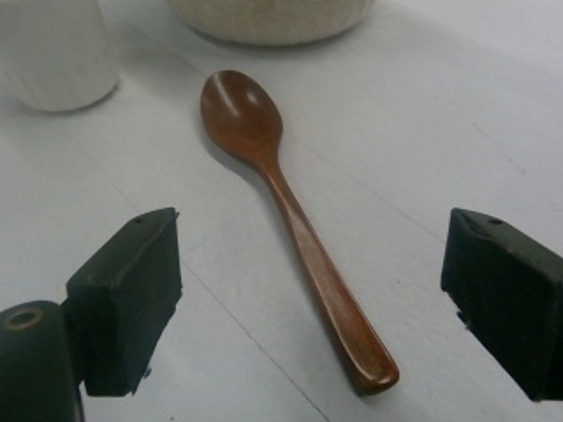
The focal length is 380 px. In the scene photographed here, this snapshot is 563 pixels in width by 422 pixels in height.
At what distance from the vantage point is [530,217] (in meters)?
0.186

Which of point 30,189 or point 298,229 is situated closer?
point 298,229

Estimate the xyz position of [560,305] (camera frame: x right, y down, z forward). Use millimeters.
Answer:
(48, 16, 66)

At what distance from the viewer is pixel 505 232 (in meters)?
0.082

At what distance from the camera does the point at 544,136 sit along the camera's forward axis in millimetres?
221

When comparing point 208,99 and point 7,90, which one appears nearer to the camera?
point 208,99

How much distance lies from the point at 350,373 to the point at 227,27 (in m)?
0.216

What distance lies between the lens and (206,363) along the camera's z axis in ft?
0.469

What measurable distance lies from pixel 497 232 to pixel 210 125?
0.520 ft

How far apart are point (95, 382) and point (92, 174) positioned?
15.4 centimetres

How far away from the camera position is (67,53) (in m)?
0.198

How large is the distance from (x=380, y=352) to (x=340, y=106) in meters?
0.149

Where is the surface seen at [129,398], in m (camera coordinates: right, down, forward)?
(-0.054, 0.067, 0.135)

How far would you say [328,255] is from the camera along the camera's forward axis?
167 millimetres

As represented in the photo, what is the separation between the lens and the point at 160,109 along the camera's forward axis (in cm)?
23.2

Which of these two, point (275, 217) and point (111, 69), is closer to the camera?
point (275, 217)

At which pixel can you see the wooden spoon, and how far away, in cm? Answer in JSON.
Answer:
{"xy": [284, 211], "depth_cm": 17.9}

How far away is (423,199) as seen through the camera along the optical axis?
0.191 m
